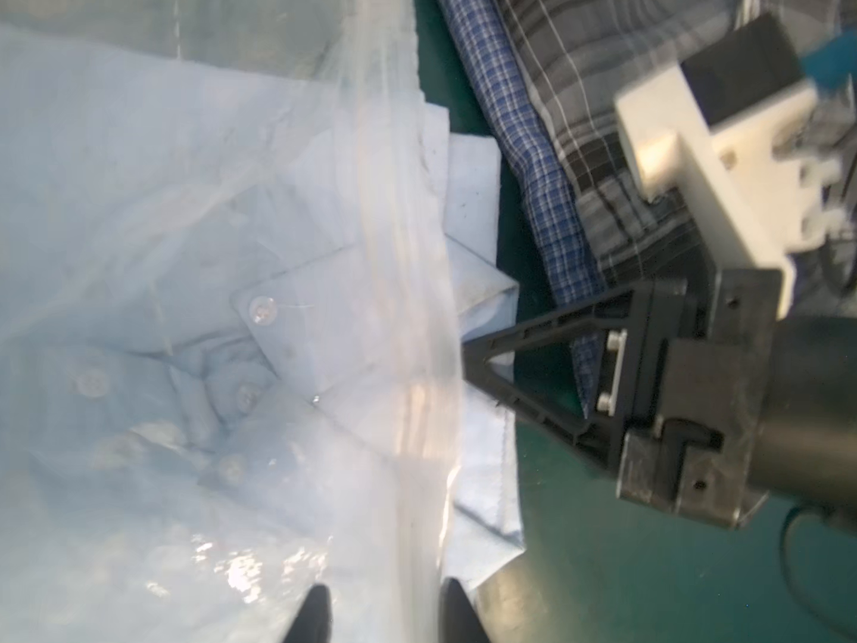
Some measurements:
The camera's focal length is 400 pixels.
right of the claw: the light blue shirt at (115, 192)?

No

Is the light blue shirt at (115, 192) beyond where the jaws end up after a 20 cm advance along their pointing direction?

No

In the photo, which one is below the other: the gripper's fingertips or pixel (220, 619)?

Pixel (220, 619)

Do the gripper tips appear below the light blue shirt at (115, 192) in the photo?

Yes

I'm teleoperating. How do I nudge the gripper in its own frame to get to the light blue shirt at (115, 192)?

10.9 cm to the left, 6.4 cm up and 10.7 cm forward

